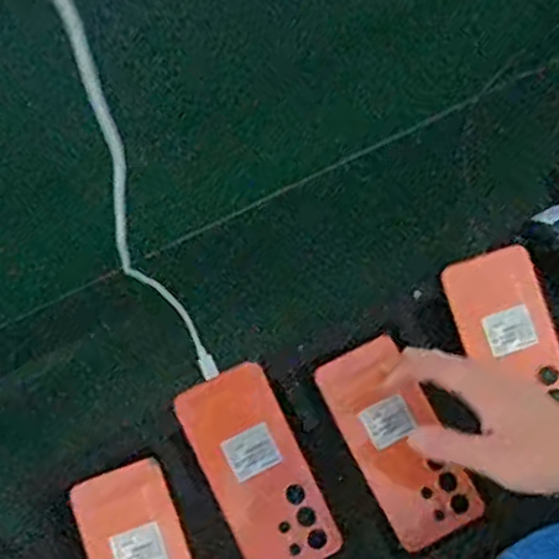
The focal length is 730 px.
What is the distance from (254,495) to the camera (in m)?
0.574

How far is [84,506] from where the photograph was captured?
0.567m

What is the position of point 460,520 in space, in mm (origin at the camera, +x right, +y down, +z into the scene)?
(145, 193, 578)

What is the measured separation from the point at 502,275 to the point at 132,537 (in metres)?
0.374

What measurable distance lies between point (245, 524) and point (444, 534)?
15.9cm

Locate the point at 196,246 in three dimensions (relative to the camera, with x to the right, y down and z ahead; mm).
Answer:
(-72, -28, 633)

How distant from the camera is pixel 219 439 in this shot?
57.6cm

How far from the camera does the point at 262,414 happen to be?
1.921 ft

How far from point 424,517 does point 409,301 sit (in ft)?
0.593

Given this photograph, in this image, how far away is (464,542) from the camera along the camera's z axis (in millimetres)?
573

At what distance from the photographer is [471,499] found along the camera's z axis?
22.95 inches

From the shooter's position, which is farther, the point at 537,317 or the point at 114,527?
the point at 537,317

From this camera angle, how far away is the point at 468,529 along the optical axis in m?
0.577

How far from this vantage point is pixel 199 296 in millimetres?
619

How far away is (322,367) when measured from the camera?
621mm

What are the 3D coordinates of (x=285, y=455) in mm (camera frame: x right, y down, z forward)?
(4, 143, 584)

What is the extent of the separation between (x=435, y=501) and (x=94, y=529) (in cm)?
27.6

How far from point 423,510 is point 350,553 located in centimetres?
6.9
